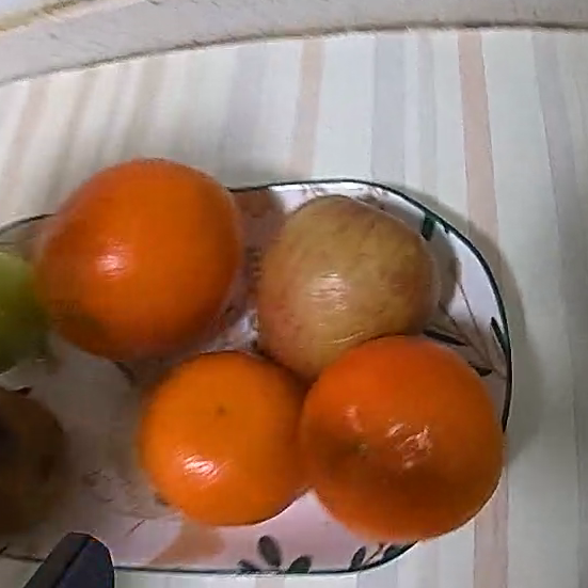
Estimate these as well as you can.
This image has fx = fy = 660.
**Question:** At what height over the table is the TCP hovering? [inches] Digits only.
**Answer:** 4.9

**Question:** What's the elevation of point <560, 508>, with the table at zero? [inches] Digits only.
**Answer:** 0.0

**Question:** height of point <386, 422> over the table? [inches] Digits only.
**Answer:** 3.0

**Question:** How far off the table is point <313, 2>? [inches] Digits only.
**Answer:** 0.9

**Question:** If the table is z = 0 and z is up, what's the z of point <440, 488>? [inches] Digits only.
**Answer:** 2.7

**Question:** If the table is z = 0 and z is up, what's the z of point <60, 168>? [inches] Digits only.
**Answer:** 0.0

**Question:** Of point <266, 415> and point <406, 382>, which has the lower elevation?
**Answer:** point <266, 415>

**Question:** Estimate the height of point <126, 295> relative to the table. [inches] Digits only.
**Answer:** 2.7

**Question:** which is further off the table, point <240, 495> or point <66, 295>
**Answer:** point <66, 295>

